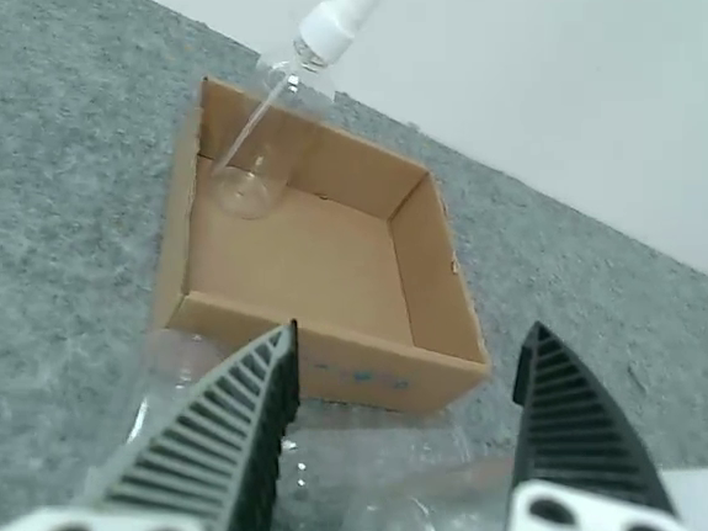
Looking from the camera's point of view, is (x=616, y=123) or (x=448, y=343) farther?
(x=616, y=123)

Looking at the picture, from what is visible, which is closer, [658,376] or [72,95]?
[72,95]

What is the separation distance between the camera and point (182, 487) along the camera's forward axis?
0.280ft

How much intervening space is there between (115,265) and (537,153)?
1.534ft

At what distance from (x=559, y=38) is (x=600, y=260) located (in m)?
0.240

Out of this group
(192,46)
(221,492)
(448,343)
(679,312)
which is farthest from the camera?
(679,312)

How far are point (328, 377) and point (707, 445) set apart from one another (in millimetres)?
395

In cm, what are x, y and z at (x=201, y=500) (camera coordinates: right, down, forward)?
(-2.3, 3.5, 8.3)

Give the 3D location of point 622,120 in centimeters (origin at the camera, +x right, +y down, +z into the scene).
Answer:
(27.9, -15.1, 57.5)

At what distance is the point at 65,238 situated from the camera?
30.3 cm

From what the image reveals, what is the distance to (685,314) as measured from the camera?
24.81 inches

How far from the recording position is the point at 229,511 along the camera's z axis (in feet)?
0.267

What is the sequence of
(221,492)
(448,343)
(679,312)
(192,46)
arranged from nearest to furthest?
1. (221,492)
2. (448,343)
3. (192,46)
4. (679,312)

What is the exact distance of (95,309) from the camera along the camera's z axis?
0.286 m

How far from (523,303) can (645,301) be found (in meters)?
0.202

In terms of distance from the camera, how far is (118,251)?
313mm

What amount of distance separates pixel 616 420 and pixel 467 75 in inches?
19.70

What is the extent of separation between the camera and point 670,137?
59.5 cm

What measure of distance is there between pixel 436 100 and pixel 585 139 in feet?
0.560

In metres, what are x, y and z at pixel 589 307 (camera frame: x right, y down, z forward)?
(0.230, 0.041, 0.541)

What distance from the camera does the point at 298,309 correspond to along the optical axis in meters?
0.354

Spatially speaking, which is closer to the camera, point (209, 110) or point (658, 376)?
point (209, 110)

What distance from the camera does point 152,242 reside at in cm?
32.8
